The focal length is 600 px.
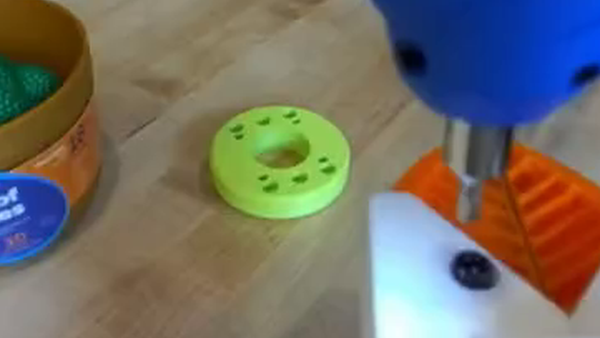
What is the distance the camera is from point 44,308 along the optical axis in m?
0.321

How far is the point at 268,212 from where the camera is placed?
35.8 centimetres

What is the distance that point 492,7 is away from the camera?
7.7 cm

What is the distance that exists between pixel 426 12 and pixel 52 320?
11.38 inches

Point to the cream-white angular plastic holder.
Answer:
(544, 318)

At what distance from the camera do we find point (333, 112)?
0.442 meters

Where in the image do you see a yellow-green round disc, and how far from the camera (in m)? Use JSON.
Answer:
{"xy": [281, 159], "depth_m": 0.394}

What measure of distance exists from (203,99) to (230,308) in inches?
7.11

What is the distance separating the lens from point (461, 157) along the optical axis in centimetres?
13.4

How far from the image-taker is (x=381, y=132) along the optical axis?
426 millimetres

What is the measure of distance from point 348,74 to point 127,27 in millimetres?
194

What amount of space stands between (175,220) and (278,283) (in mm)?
76

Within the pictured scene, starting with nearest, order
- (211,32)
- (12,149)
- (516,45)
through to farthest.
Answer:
(516,45) → (12,149) → (211,32)

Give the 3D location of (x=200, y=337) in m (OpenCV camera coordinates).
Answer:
(-0.049, 0.083, 0.310)

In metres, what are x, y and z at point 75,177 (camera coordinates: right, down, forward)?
(-0.118, 0.004, 0.329)

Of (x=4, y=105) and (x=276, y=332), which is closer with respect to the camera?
(x=4, y=105)

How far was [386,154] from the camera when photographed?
1.347ft

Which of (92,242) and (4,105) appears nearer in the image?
(4,105)

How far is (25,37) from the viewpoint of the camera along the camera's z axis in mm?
367
